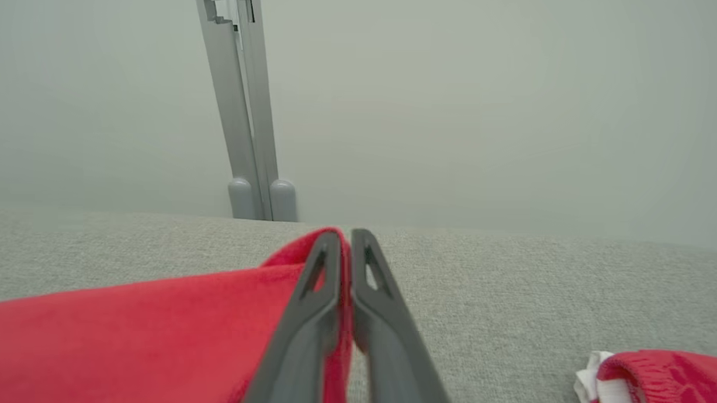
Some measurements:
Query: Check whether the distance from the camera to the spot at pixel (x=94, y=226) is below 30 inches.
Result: yes
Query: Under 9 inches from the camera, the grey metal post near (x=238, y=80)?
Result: no
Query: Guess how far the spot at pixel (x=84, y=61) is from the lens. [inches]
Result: It's 20.0 inches away.
